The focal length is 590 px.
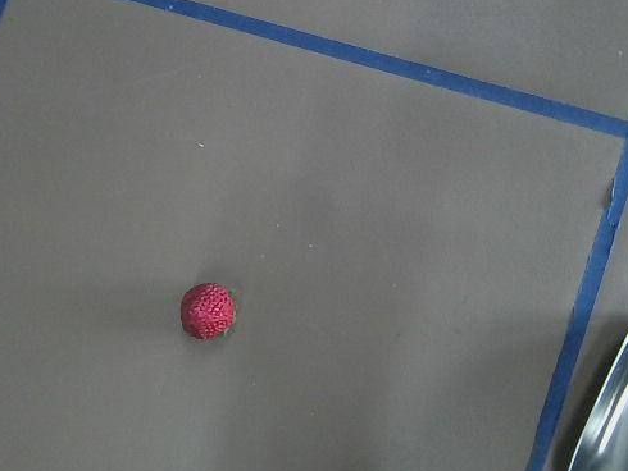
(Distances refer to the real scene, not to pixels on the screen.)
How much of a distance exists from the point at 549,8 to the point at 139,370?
323 mm

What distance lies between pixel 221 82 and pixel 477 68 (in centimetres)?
15.3

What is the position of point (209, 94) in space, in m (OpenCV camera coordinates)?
(-0.064, -0.087, 0.362)

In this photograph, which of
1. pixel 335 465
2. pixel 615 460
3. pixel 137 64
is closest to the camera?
pixel 615 460

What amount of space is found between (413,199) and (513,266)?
0.224ft

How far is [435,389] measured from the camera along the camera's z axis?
338mm

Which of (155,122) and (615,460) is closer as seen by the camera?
(615,460)

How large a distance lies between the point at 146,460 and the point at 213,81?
232mm

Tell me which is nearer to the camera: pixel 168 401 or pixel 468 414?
pixel 468 414

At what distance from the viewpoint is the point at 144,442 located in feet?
1.18

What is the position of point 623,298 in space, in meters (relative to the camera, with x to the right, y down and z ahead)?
(0.172, 0.035, 0.326)

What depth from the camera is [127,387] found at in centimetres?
36.3

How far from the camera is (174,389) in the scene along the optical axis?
35.9 centimetres

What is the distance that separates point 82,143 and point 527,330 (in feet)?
0.95

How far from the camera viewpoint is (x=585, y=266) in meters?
0.33

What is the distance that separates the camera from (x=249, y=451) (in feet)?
1.15

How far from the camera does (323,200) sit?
1.151ft

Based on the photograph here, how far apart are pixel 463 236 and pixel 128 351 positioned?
211mm

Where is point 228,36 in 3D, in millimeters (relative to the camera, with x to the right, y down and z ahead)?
(-52, -122, 362)

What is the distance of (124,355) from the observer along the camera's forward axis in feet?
1.19

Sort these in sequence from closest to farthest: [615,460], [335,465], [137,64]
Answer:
[615,460] → [335,465] → [137,64]

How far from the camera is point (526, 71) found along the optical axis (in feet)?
1.11
